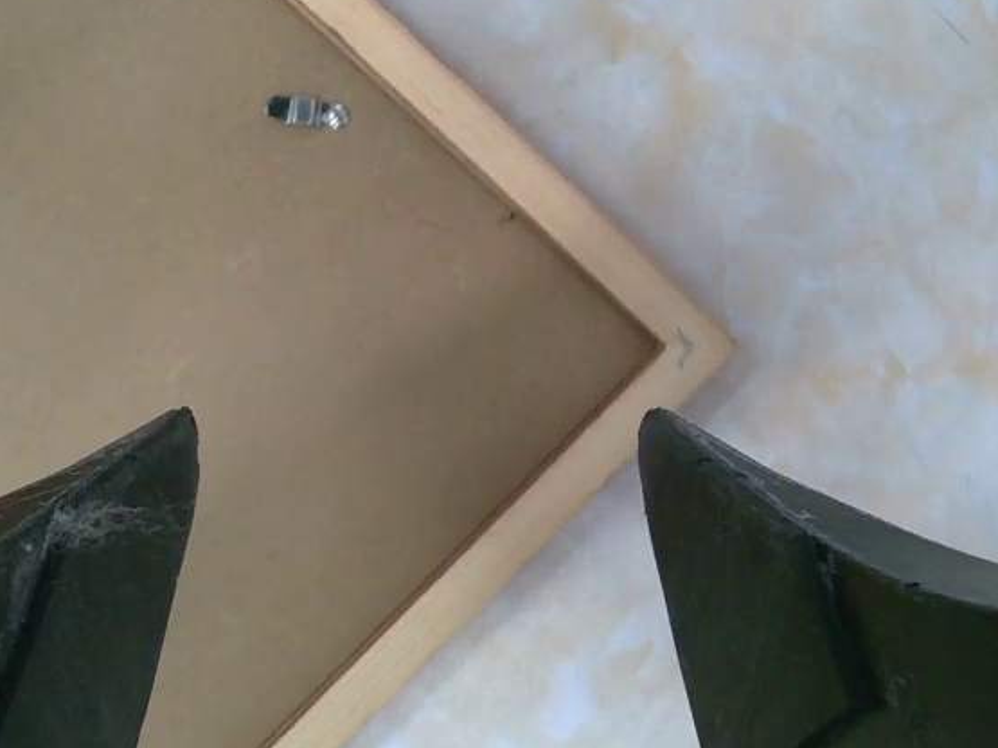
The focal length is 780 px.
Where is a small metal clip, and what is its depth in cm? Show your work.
Position in the image: (302, 112)
Endpoints: (266, 108), (349, 113)
Size in the image = sqrt((349 - 266)^2 + (113 - 108)^2) = 83 px
Physical size ≈ 2.4 cm
Distance = focal length * physical size / size in the image = 780 * 2.4 / 83 = 22.6 cm
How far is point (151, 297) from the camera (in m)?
0.231
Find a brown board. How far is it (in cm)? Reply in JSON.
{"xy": [22, 249], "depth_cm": 23.4}
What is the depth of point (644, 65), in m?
0.223
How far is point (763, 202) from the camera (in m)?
0.222
